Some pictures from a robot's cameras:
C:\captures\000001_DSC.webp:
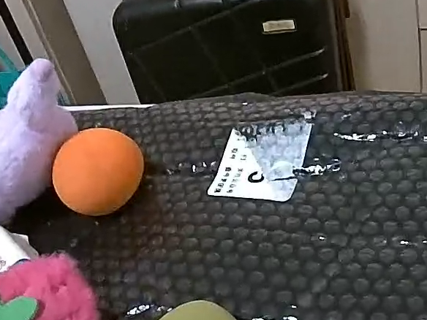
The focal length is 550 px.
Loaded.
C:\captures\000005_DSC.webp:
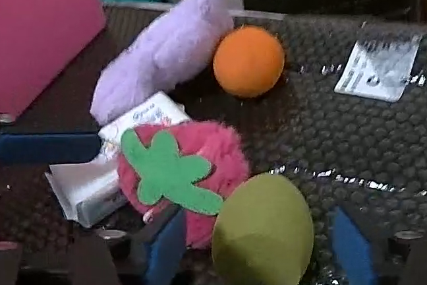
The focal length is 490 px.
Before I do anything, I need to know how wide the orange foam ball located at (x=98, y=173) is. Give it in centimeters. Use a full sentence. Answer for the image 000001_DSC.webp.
The breadth of the orange foam ball located at (x=98, y=173) is about 4 cm.

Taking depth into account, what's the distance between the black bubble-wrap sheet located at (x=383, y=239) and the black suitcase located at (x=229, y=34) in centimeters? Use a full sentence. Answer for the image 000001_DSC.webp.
The estimated distance from the black suitcase located at (x=229, y=34) to the black bubble-wrap sheet located at (x=383, y=239) is 66 cm.

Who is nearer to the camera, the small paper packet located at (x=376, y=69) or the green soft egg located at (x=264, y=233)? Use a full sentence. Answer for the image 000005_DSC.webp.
Depth-wise, of the small paper packet located at (x=376, y=69) and the green soft egg located at (x=264, y=233), the nearer is the green soft egg.

